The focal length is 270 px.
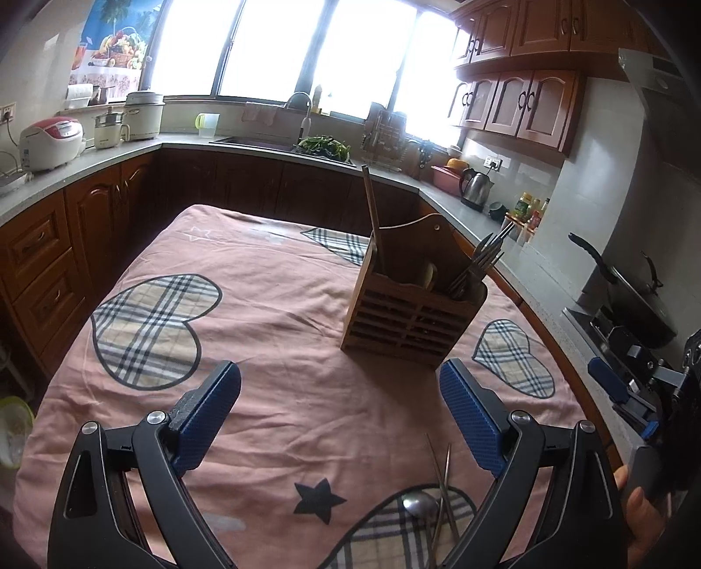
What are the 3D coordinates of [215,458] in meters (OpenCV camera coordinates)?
(-0.104, 0.146, 0.180)

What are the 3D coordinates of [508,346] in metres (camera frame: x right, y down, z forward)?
(0.319, 0.111, 0.423)

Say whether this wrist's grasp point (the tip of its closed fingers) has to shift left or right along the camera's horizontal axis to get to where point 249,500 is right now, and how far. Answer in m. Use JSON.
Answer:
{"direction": "left", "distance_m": 0.071}

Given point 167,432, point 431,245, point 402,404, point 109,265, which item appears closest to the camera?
point 167,432

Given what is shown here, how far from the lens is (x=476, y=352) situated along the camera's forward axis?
40.0cm

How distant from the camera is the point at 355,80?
1.559m

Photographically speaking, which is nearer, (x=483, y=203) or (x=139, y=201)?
(x=139, y=201)

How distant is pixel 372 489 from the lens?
0.637 ft

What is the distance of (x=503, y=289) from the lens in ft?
2.203

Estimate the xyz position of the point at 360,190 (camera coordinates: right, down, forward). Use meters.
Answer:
(0.117, -0.496, 1.325)

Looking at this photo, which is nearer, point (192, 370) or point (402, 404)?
point (192, 370)

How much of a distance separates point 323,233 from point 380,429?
1.506ft

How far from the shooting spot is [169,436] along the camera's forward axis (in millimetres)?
62

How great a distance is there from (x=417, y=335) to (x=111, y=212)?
125.8cm

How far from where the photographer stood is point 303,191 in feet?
4.311

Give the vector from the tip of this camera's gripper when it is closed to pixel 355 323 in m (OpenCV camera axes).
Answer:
(0.022, 0.008, 0.187)

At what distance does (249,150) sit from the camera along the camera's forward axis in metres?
1.155

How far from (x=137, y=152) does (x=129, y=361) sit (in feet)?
3.945

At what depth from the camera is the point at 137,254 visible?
1.154 meters

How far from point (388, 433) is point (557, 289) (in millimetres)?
795

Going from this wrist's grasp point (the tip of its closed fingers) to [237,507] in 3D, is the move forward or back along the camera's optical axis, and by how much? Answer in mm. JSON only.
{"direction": "forward", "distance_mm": 19}

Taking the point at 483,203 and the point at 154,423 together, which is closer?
the point at 154,423

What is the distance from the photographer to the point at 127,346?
231 millimetres

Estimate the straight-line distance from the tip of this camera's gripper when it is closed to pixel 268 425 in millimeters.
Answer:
148

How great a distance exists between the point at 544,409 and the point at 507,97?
1.453 meters

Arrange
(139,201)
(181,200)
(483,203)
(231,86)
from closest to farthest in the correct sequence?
1. (139,201)
2. (181,200)
3. (483,203)
4. (231,86)

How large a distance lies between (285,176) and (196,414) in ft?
4.411
